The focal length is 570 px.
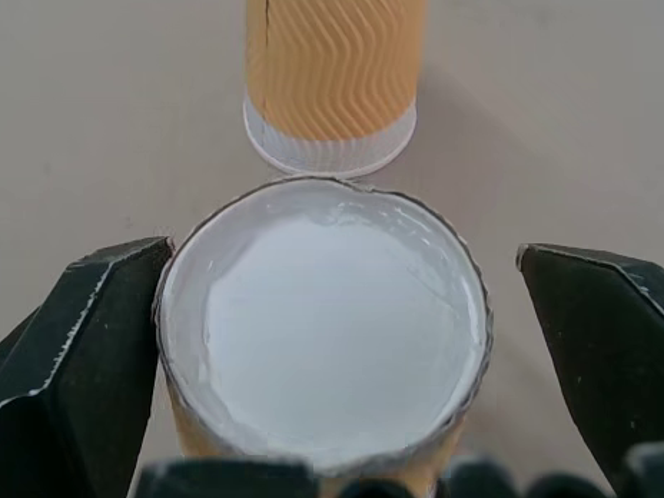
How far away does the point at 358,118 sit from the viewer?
0.633 ft

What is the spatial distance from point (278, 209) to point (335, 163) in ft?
0.375

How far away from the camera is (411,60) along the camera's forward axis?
7.42 inches

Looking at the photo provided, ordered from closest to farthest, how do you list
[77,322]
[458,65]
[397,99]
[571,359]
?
[77,322] < [571,359] < [397,99] < [458,65]

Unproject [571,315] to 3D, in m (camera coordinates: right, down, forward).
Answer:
(0.038, 0.010, 0.091)

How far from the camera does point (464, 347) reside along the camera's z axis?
0.273ft

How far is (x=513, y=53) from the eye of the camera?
0.260m

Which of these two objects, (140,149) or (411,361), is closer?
(411,361)

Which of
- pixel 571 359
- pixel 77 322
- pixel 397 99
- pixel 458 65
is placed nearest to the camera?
pixel 77 322

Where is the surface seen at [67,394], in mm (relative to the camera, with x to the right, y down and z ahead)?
(-29, 16, 60)

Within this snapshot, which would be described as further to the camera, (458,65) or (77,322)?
(458,65)

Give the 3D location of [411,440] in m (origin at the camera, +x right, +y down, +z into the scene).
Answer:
(0.011, 0.026, 0.077)

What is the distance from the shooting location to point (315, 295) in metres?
0.091

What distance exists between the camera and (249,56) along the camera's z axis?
0.201 m

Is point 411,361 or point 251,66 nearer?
point 411,361

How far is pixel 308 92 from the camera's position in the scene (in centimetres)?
18.8

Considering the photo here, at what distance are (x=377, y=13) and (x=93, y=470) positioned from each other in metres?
0.146

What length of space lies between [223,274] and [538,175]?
16.1cm

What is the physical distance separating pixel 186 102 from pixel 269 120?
0.046 meters

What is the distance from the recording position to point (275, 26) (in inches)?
7.09

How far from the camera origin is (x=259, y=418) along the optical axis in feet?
0.260

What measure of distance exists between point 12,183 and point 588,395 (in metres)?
0.202

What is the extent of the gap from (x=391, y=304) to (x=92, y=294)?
44mm
